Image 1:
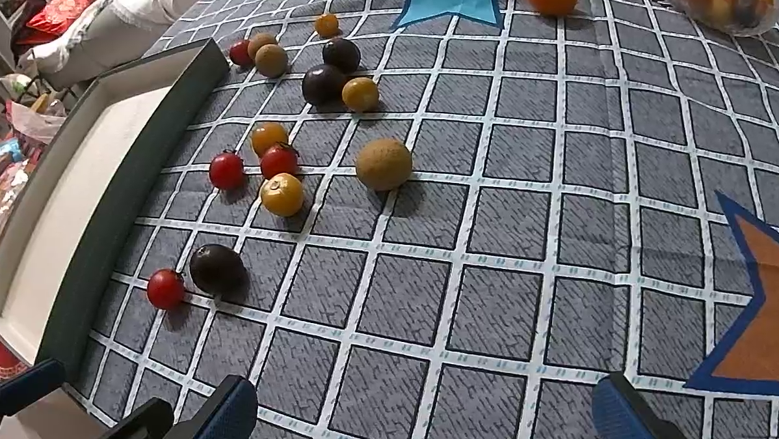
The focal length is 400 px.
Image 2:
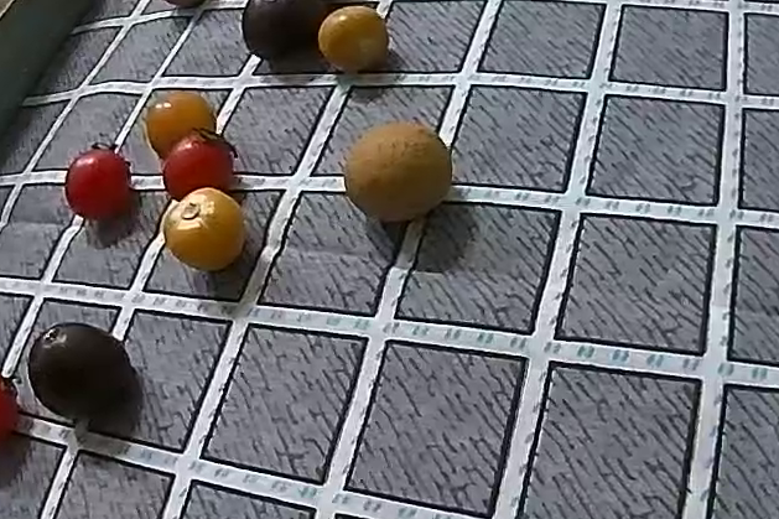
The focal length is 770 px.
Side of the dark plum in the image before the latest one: left.
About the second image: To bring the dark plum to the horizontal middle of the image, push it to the right.
